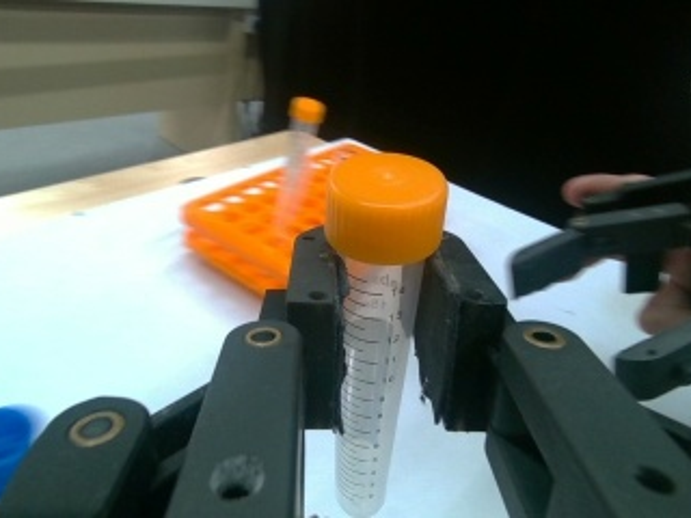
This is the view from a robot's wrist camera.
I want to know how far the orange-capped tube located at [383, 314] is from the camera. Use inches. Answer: 3.8 in
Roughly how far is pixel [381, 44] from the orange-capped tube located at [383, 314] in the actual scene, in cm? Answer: 135.9 cm
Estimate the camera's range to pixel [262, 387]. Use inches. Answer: 2.4 in
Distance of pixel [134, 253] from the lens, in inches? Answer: 14.8 in
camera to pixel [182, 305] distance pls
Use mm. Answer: 335 mm
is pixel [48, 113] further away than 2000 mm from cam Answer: no
